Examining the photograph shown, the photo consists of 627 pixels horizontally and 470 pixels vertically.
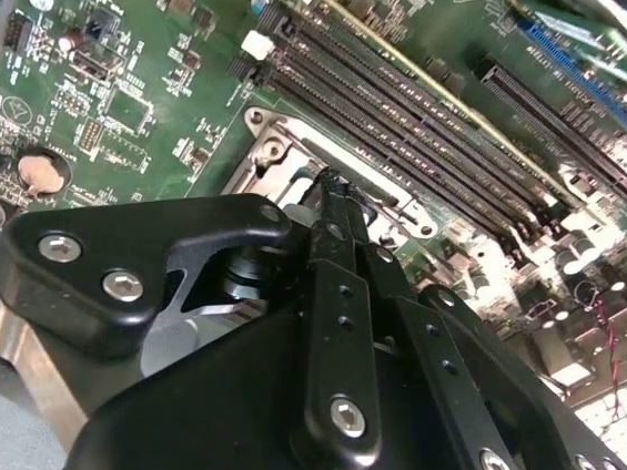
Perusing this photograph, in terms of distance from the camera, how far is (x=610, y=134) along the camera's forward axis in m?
0.18

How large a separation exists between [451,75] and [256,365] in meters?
0.14

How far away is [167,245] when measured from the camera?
3.26 inches

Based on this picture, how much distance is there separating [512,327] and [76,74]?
24.6 cm

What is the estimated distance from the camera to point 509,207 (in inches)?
7.68

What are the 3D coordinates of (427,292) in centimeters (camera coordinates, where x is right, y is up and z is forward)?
(3.0, -1.5, 11.7)

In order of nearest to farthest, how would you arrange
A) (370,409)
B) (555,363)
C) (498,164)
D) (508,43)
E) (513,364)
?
(370,409) → (513,364) → (508,43) → (498,164) → (555,363)

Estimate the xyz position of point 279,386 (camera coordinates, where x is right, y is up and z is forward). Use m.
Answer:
(-0.006, -0.024, 0.071)

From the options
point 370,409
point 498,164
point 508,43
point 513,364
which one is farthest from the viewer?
point 498,164

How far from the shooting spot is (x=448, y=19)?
155 mm

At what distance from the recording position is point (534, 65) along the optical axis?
0.534 feet

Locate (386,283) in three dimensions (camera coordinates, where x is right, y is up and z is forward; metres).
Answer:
(0.018, -0.012, 0.112)

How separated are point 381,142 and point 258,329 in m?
0.12

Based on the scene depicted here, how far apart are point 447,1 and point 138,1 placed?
0.11m

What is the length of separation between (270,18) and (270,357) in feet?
0.38

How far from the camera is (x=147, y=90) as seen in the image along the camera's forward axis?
0.17 meters

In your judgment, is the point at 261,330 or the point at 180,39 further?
the point at 180,39

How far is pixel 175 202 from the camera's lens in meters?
0.10

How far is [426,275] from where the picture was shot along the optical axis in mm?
220

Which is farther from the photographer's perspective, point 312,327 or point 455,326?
point 455,326

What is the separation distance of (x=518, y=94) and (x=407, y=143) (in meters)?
0.04

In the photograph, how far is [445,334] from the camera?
94 millimetres

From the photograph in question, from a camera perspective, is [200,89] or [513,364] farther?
[200,89]
